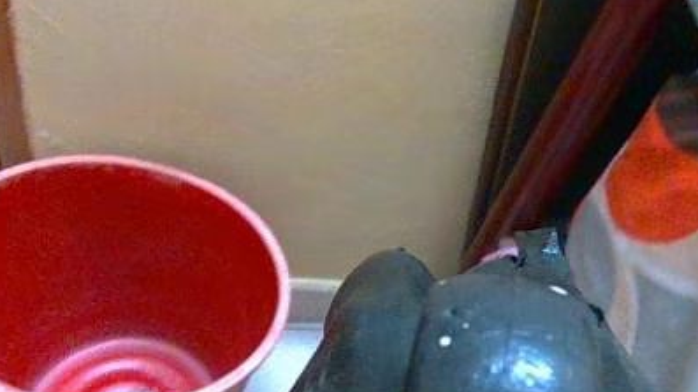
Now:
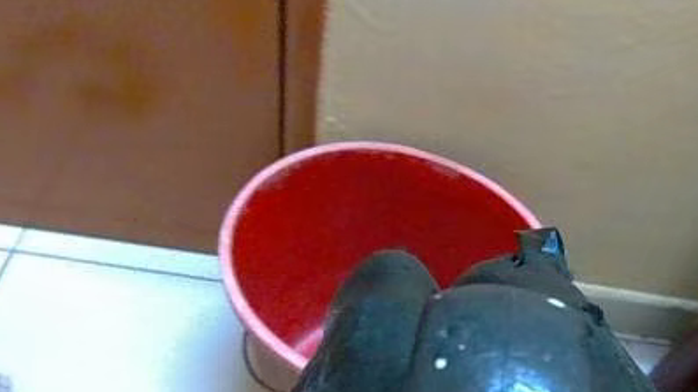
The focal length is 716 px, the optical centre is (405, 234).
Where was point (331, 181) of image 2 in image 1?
[44, 199]
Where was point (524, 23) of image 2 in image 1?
[221, 28]
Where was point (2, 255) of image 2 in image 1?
out of view
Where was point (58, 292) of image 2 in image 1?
out of view
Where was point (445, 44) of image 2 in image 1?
[146, 51]
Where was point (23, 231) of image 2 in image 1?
out of view
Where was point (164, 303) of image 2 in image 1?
out of view
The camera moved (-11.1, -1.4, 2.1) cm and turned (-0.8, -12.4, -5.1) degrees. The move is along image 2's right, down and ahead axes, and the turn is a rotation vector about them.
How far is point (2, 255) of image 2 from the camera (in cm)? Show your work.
Same point in image 1: out of view, so can't triangulate
Estimated depth: about 87.1 cm
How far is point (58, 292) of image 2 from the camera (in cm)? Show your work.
Same point in image 1: out of view, so can't triangulate
Estimated depth: about 85.6 cm
